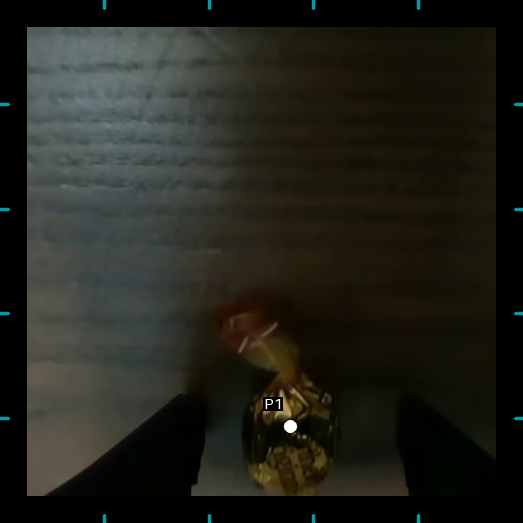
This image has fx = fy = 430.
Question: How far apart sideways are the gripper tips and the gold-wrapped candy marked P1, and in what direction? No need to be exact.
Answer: Left by 3 millimetres

